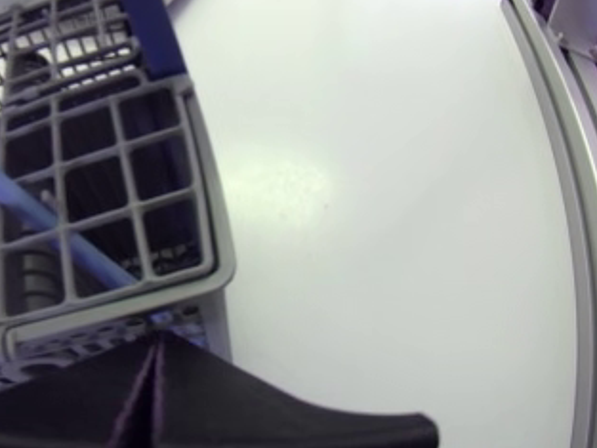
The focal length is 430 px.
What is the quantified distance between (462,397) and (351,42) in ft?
0.849

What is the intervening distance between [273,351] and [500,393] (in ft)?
0.399

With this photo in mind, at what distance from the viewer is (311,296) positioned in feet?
0.696

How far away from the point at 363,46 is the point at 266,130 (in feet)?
0.398

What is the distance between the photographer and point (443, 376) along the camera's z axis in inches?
7.74

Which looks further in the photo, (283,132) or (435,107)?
(435,107)

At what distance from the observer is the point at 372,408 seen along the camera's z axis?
7.33 inches

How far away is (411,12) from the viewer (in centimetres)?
35.3

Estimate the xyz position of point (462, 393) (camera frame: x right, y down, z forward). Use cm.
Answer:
(8.6, 8.0, 19.3)

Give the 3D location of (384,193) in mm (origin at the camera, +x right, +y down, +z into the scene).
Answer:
(50, -17, 248)

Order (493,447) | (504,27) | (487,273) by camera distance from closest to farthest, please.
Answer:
(493,447) < (487,273) < (504,27)

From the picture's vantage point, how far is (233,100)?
0.909 feet

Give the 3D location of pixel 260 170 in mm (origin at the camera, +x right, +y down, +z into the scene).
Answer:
(-22, -31, 249)

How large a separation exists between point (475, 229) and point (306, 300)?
111mm

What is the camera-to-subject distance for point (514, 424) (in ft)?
0.611

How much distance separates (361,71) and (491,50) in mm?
140

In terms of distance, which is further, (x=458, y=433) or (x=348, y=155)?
(x=348, y=155)

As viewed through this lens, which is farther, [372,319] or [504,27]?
[504,27]

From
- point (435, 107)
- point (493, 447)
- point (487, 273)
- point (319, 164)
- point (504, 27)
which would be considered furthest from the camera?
point (504, 27)

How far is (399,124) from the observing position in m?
0.277

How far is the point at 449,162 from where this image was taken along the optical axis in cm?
26.4

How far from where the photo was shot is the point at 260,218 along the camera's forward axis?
233 mm

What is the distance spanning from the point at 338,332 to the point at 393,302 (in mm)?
33
